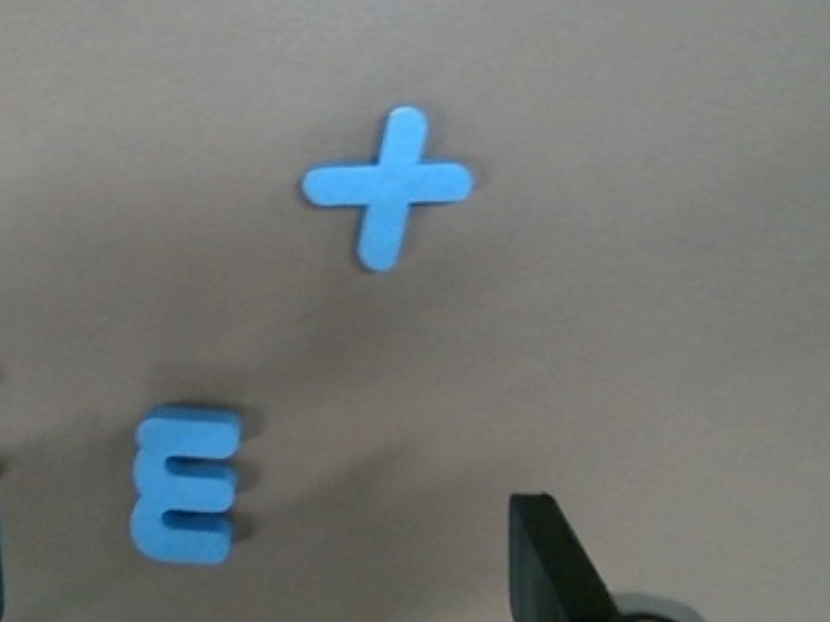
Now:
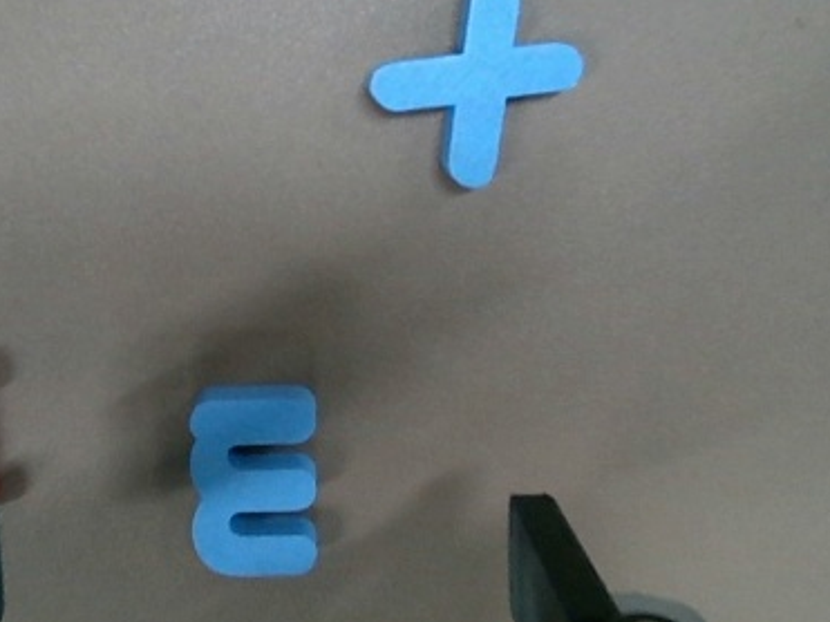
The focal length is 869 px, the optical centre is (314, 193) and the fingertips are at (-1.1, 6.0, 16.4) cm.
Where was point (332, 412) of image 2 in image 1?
[252, 435]
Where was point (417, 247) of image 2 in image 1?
[331, 311]
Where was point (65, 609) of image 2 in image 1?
[22, 576]
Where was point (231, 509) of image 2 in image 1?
[163, 506]
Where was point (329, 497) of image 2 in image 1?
[245, 503]
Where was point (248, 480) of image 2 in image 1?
[179, 485]
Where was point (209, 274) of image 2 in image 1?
[163, 316]
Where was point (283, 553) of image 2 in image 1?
[202, 545]
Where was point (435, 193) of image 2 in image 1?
[348, 271]
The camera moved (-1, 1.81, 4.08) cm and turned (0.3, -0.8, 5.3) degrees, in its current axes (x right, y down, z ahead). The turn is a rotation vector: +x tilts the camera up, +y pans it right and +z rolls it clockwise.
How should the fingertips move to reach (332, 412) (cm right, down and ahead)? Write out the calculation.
Same point in image 1: (252, 435)
Lens distortion: small
Corrected for the turn = (252, 435) rotated by (-0.3, 0.8, -5.3) degrees = (287, 444)
Disparity in x = 287 - 332 = -45 px
Pixels from centre = 287 - 314 = -27 px
Depth = (focal length × move right - pixels from centre × move ahead) / disparity = (869 × (-1) - (-27) × 4.08) / (-45) = (-869 - (-110.16)) / (-45) = -758.84 / (-45) = 16.9 cm
Right of the camera = (x - centre x) × depth / focal length = (332 - 314) × 16.9 / 869 = 0.4 cm
Down from the camera = (y - centre y) × depth / focal length = (412 - 193) × 16.9 / 869 = 4.3 cm
From the fingertips = (right, down, depth) - fingertips = (0.4, 4.3, 16.9) - (-1.1, 6.0, 16.4) = (1.5, -1.7, 0.5) cm
If I closed now, would that point be between the fingertips? maybe
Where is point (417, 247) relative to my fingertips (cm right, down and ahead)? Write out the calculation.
Same point in image 1: (331, 311)
Lens distortion: small
Corrected for the turn = (331, 311) rotated by (-0.3, 0.8, -5.3) degrees = (354, 313)
Disparity in y = 313 - 247 = 66 px
Pixels from centre = 313 - 193 = 120 px
Depth = (focal length × move down - pixels from centre × move ahead) / disparity = (869 × 1.81 - 120 × 4.08) / 66 = (1572.89 - 489.6) / 66 = 1083.29 / 66 = 16.4 cm
Right of the camera = (x - centre x) × depth / focal length = (417 - 314) × 16.4 / 869 = 1.9 cm
Down from the camera = (y - centre y) × depth / focal length = (247 - 193) × 16.4 / 869 = 1.0 cm
From the fingertips = (right, down, depth) - fingertips = (1.9, 1.0, 16.4) - (-1.1, 6.0, 16.4) = (3.0, -5.0, 0.0) cm
If I closed now, would that point be between the fingertips? no
